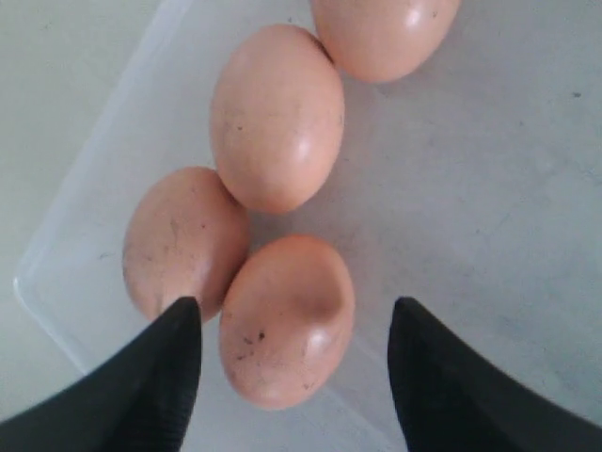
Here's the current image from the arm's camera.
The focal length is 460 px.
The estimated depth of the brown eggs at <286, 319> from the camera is 132 mm.
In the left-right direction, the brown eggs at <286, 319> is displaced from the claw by 3 mm left.
